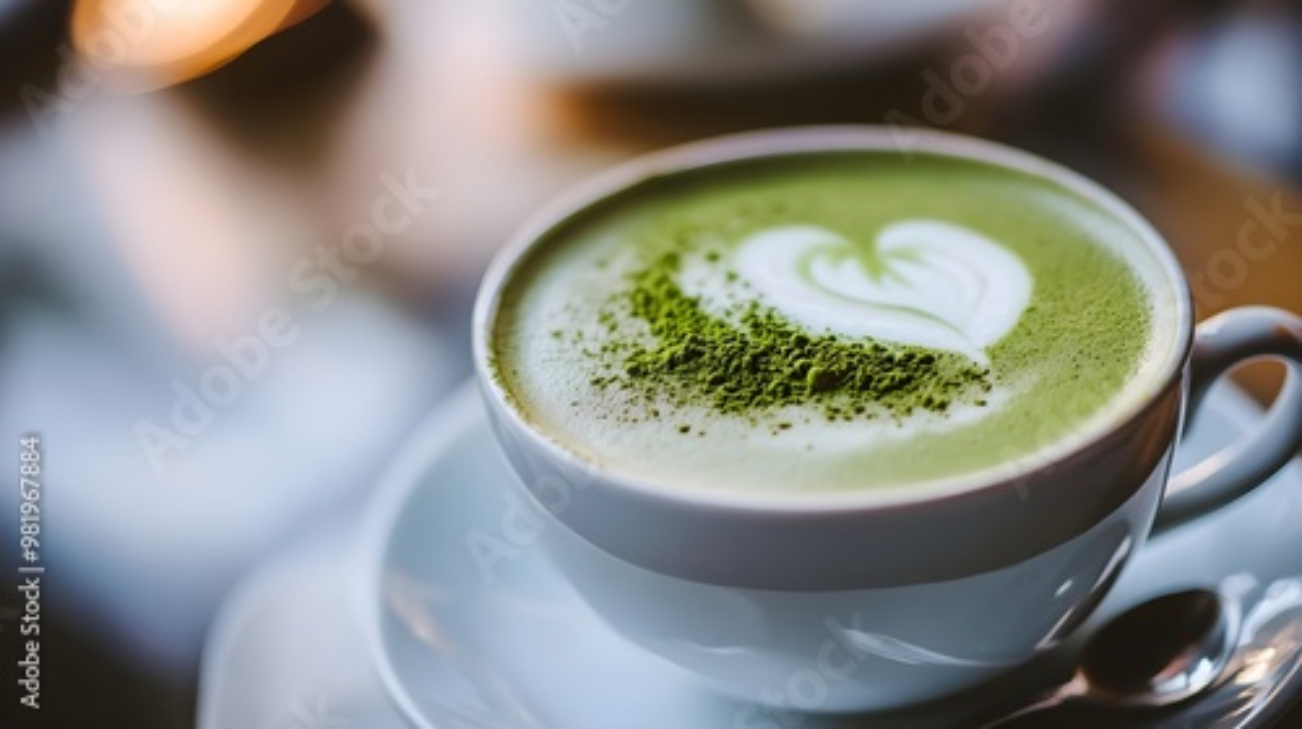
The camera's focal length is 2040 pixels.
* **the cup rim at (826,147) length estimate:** 0.106 m.
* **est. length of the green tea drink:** 0.089 m.
